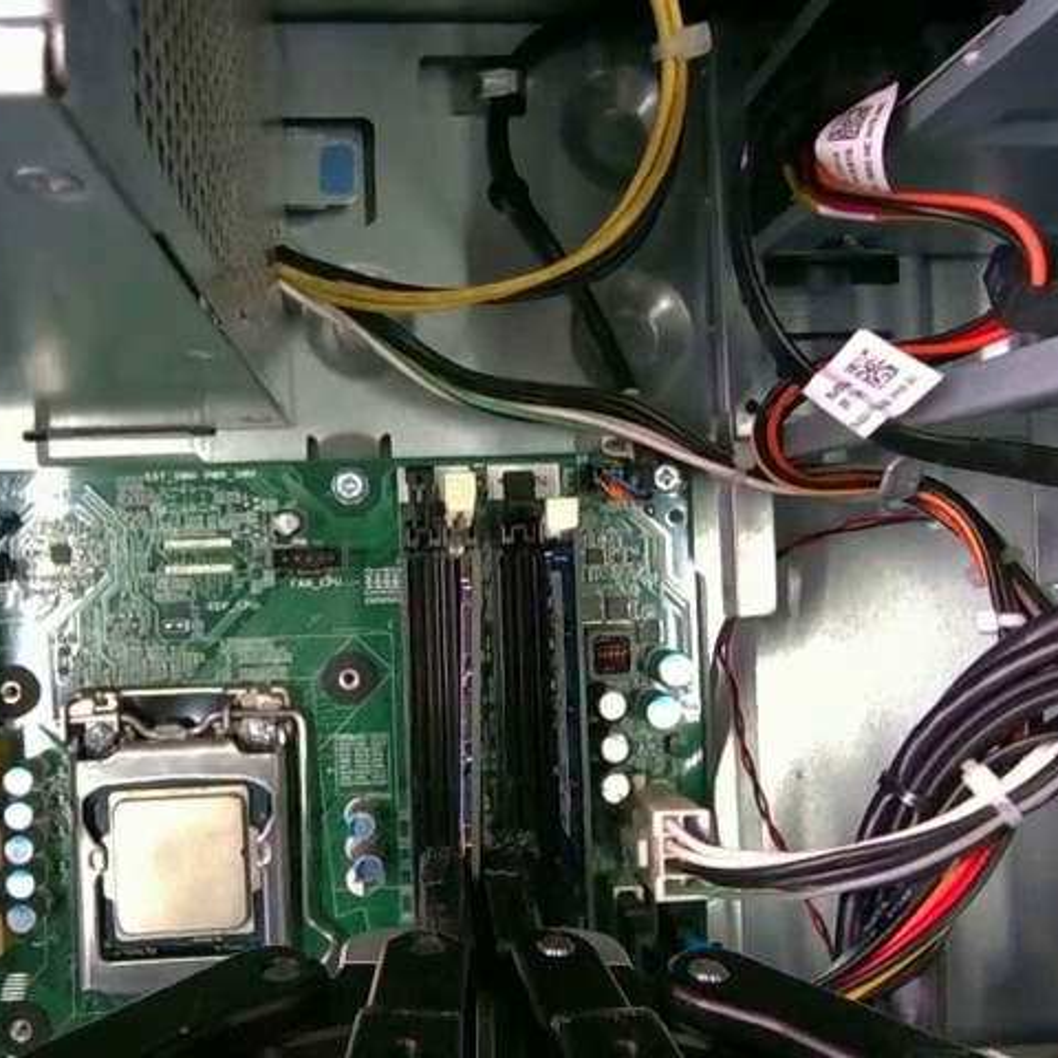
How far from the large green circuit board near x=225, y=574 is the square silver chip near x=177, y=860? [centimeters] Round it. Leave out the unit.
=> 6
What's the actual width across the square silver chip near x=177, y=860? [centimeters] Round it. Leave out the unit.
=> 3
